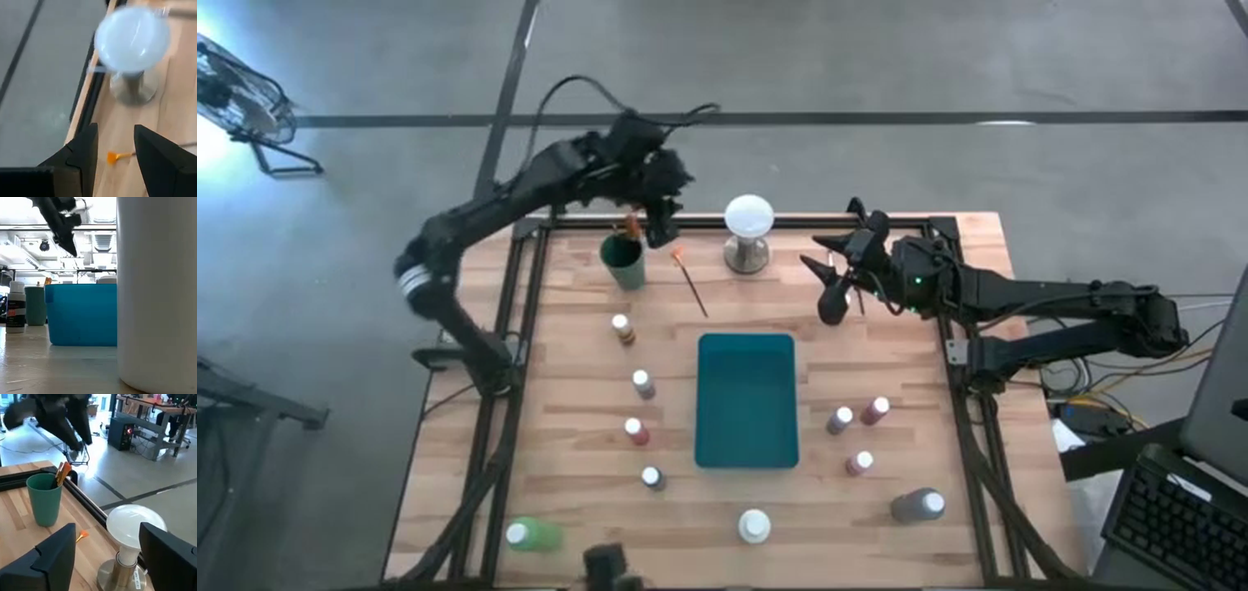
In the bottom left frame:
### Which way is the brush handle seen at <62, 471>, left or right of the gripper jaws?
Hmm, left.

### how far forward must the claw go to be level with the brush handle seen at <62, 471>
36.1 centimeters.

